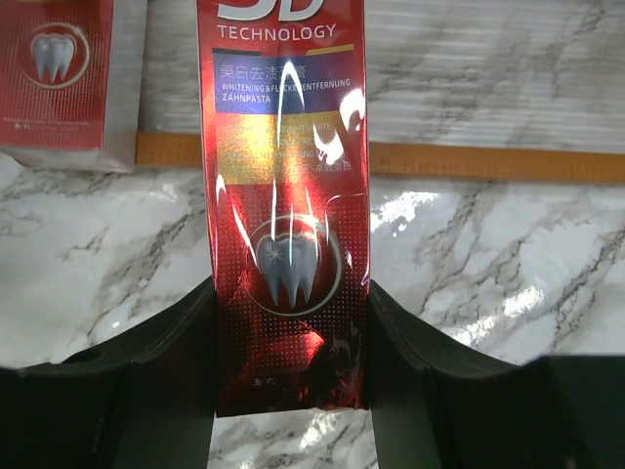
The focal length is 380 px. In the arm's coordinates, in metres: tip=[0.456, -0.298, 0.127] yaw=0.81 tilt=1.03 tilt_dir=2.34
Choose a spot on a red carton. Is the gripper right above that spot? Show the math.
Red carton: pixel (283, 63)
Going straight down, the gripper lands at: (298, 287)
Gap right in the image ≈ -0.006 m
Gap up in the image ≈ 0.069 m
Image right, in the arm's axes = (cos(yaw), sin(yaw)) = (cos(0.81), sin(0.81)) = (0.689, 0.724)
Image up, in the arm's axes = (-sin(yaw), cos(yaw)) = (-0.724, 0.689)
Move = gap right × image right + gap up × image up = -0.006 × (0.689, 0.724) + 0.069 × (-0.724, 0.689) = (-0.054, 0.043) m
Goal = tip + move = (0.456, -0.298) + (-0.054, 0.043) = (0.402, -0.255) m
Distance to move = √((-0.054)² + 0.043²) = 0.069 m
Lined up (within 0.02 m)? 0.069 ≥ 0.02, so no
